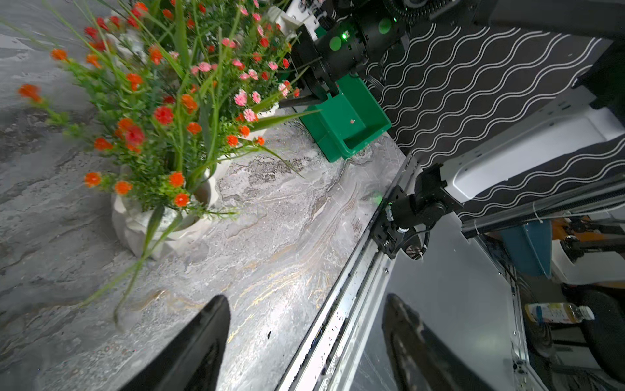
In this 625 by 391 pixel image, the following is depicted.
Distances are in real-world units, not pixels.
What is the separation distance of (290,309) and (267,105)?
0.247 m

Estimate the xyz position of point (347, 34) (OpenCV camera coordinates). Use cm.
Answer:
(5.1, -18.0, 27.8)

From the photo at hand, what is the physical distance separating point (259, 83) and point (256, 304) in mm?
245

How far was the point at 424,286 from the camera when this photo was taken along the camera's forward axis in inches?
18.97

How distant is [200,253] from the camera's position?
10.43 inches

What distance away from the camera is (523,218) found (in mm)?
641

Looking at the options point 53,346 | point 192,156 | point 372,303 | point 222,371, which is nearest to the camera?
point 192,156

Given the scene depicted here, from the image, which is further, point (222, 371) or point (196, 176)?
point (222, 371)

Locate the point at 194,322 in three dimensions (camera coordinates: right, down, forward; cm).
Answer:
(-3.7, 4.2, 7.2)

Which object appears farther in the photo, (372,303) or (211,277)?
(372,303)

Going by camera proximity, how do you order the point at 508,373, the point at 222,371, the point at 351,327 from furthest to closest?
the point at 508,373 > the point at 351,327 > the point at 222,371

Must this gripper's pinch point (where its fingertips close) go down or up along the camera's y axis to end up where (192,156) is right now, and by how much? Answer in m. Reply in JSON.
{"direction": "up", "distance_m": 0.070}

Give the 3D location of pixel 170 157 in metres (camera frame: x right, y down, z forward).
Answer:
(-0.101, -0.019, 0.160)

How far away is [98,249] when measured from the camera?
0.709 ft

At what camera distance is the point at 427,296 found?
473mm

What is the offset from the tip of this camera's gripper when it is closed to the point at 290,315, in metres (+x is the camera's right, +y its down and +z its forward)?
(-0.024, 0.115, 0.200)

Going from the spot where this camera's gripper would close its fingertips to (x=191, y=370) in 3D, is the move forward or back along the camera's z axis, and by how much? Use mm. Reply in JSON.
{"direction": "back", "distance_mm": 34}

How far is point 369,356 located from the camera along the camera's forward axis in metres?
0.333

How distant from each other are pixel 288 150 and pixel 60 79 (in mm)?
309

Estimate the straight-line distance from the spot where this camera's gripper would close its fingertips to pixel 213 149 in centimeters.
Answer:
12.3

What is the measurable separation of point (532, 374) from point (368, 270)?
0.567 m

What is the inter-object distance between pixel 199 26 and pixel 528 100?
70.5 cm

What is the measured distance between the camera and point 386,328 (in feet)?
0.321

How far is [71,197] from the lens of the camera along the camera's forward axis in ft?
0.724

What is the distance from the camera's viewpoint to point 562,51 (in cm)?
46.0

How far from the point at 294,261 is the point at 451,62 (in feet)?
2.032

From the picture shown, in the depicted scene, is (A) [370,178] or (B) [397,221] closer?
(B) [397,221]
